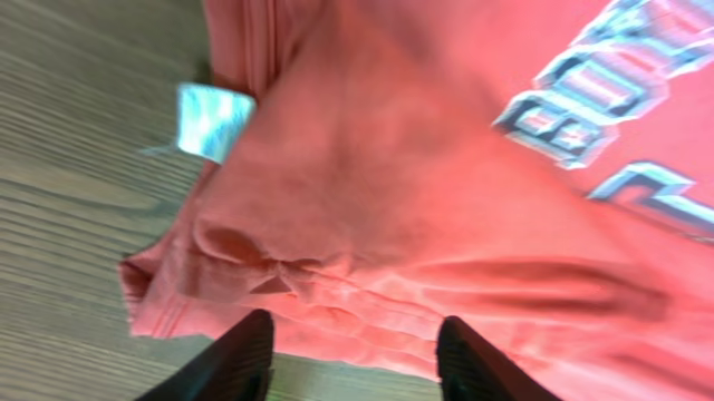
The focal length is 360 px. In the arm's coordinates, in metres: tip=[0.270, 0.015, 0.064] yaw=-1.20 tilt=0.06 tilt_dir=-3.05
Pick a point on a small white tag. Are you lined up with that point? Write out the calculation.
Small white tag: pixel (216, 109)
Going straight down, the gripper lands at: (359, 193)
Error right in the picture ≈ -0.056 m
Error up in the picture ≈ 0.038 m
Picture right, in the arm's axes = (cos(yaw), sin(yaw)) = (cos(-1.20), sin(-1.20)) = (0.362, -0.932)
Picture up, in the arm's axes = (-sin(yaw), cos(yaw)) = (0.932, 0.362)
Move = error right × picture right + error up × picture up = -0.056 × (0.362, -0.932) + 0.038 × (0.932, 0.362) = (0.015, 0.066) m
Goal = tip + move = (0.270, 0.015) + (0.015, 0.066) = (0.285, 0.081) m
Length of the move = √(0.015² + 0.066²) = 0.068 m
Lined up (within 0.02 m)? 0.068 ≥ 0.02, so no
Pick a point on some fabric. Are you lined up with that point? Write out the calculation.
Fabric: pixel (393, 213)
Going straight down, the gripper lands at: (359, 193)
Error right in the picture ≈ 0.016 m
Error up in the picture ≈ -0.009 m
Picture right, in the arm's axes = (cos(yaw), sin(yaw)) = (cos(-1.20), sin(-1.20)) = (0.362, -0.932)
Picture up, in the arm's axes = (-sin(yaw), cos(yaw)) = (0.932, 0.362)
Move = error right × picture right + error up × picture up = 0.016 × (0.362, -0.932) + (-0.009) × (0.932, 0.362) = (-0.003, -0.018) m
Goal = tip + move = (0.270, 0.015) + (-0.003, -0.018) = (0.267, -0.003) m
Length of the move = √((-0.003)² + (-0.018)²) = 0.018 m
Lined up (within 0.02 m)? 0.018 < 0.02, so yes
